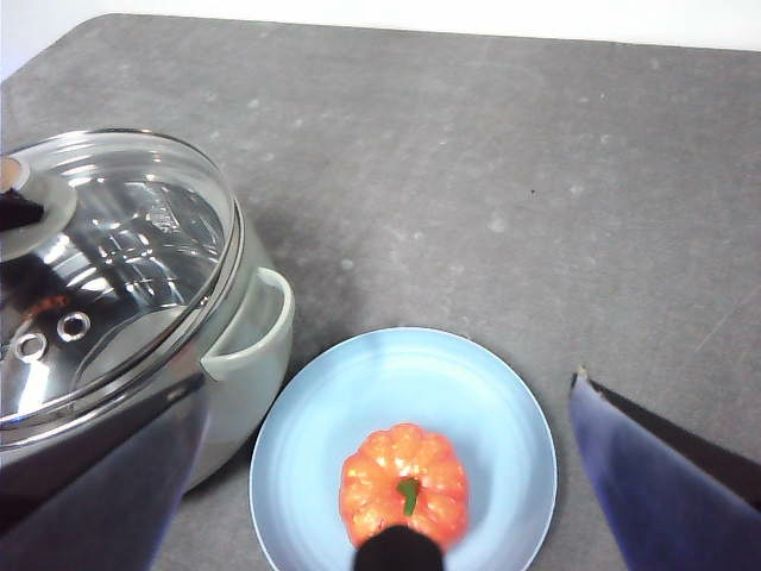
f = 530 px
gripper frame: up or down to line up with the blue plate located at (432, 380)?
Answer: Move the gripper down.
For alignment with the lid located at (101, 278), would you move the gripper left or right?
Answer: Left!
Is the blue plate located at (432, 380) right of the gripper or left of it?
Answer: Right, I think.
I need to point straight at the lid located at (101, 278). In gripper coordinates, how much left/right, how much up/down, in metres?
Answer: Shift 0.228m to the left and 0.079m down.
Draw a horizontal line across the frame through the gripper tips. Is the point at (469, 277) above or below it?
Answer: The point at (469, 277) appears above the gripper tips in the frame.
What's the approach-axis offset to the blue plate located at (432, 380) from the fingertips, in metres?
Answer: 0.234m along the approach axis.
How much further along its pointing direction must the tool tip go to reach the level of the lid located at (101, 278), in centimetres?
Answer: Estimated 28.5cm.
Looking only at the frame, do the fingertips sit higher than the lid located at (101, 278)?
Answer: No.
